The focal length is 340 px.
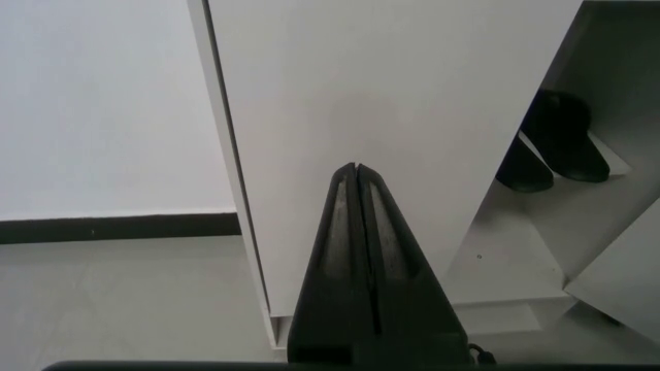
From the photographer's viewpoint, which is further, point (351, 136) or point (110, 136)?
point (110, 136)

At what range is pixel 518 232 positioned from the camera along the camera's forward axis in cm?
62.9

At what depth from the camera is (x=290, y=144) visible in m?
0.261

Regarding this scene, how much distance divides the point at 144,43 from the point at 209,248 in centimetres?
43.5

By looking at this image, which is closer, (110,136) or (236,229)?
(110,136)

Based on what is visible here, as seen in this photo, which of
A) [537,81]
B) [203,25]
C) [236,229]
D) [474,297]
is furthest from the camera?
[236,229]

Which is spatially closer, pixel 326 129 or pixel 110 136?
pixel 326 129

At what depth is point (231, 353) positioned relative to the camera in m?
0.602

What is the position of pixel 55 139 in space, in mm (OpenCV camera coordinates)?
(-469, -86, 574)

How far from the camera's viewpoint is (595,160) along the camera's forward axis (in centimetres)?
43.3

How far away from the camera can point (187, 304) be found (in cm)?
66.2

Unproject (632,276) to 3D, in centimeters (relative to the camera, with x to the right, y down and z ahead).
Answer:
(42.1, 12.0, 45.9)

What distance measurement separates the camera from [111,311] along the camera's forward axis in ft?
2.128

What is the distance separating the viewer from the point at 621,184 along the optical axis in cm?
45.9

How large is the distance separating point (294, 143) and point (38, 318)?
27.78 inches

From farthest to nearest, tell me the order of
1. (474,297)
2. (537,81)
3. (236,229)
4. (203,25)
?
(236,229), (474,297), (537,81), (203,25)

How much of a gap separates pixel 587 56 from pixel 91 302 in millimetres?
980

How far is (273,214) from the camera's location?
318 millimetres

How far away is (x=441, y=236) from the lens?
15.03 inches

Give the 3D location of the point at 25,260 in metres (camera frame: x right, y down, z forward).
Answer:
(-0.648, 0.151, 0.715)

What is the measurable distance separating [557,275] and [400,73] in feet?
1.745

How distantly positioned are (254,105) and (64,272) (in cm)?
72.2

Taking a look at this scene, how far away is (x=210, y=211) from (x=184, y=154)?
15.8 centimetres
